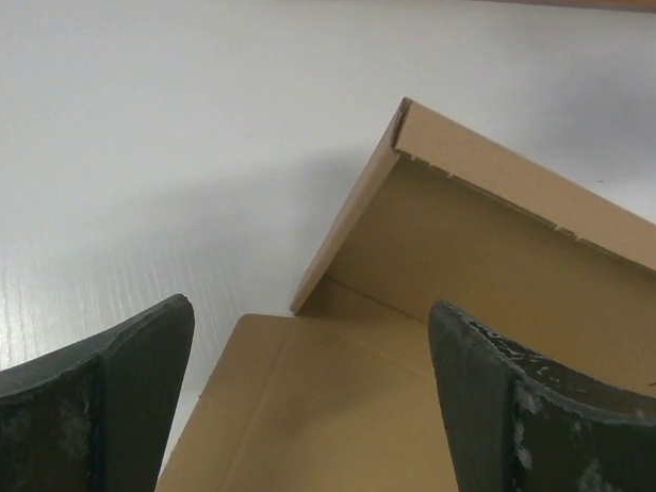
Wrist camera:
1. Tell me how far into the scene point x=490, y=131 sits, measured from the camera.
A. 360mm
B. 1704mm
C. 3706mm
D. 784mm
A.
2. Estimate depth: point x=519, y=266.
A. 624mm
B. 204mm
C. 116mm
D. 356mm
B.
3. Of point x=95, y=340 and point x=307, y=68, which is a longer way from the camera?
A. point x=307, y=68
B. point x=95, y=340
A.
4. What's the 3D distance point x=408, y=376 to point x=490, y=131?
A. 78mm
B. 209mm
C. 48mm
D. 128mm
B.
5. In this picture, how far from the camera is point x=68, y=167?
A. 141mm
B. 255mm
B.
